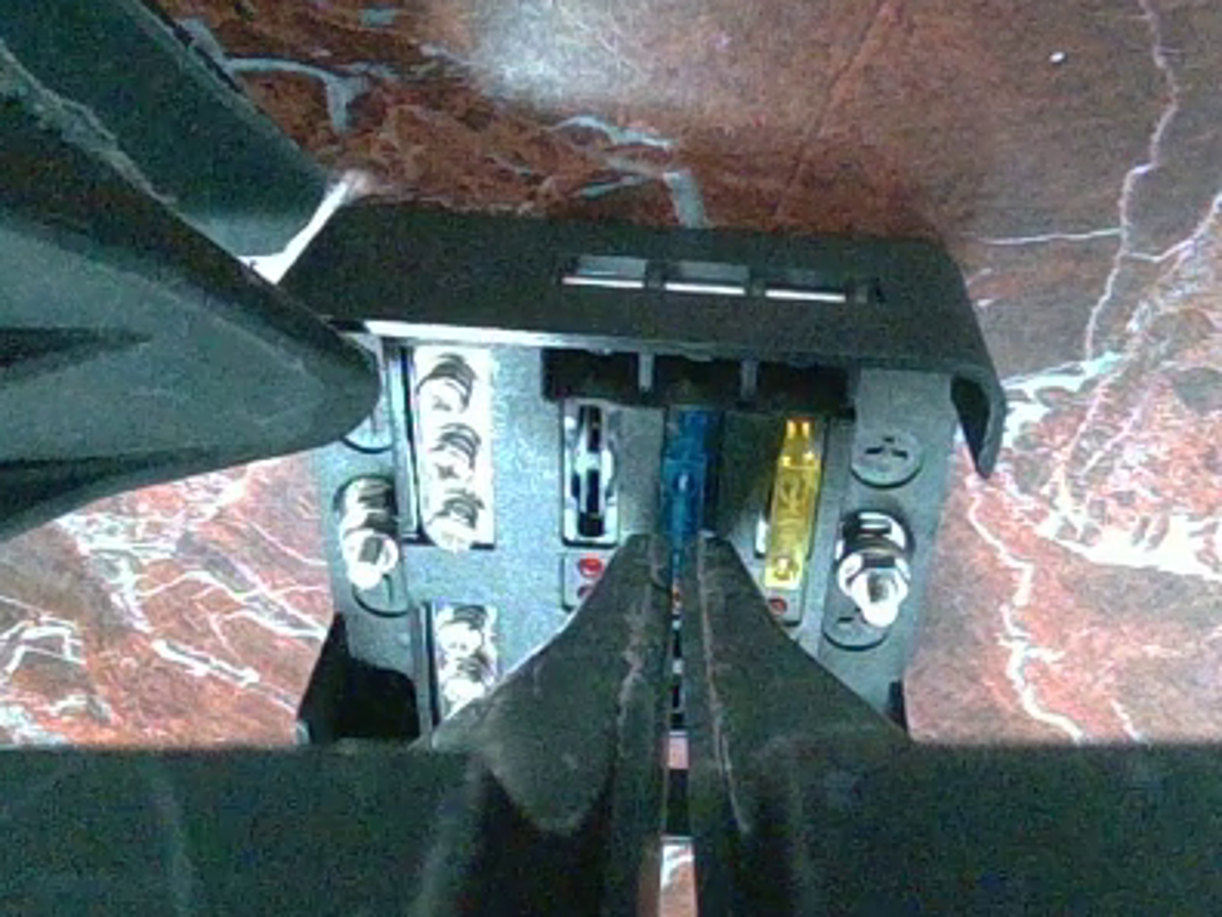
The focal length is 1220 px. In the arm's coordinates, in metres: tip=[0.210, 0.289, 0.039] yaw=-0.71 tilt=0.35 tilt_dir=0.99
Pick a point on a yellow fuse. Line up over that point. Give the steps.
Yellow fuse: at (797, 467)
Spot straight below the gripper: (659, 421)
Gap right in the image ~ 0.019 m
Gap up in the image ~ 0.011 m (measured parallel to the ground, though from here the point appears below the landing spot)
Image right, in the arm's axes = (cos(yaw), sin(yaw)) = (cos(-0.71), sin(-0.71)) = (0.758, -0.652)
Image up, in the arm's axes = (-sin(yaw), cos(yaw)) = (0.652, 0.758)
Move = gap right * image right + gap up * image up = 0.019 * (0.758, -0.652) + 0.011 * (0.652, 0.758) = (0.022, -0.004) m
New position = tip + move = (0.210, 0.289) + (0.022, -0.004) = (0.232, 0.285) m
Length of the move = sqrt(0.022**2 + (-0.004)**2) = 0.022 m
Lined up before the move (within 0.02 m)? 0.022 >= 0.02, so no
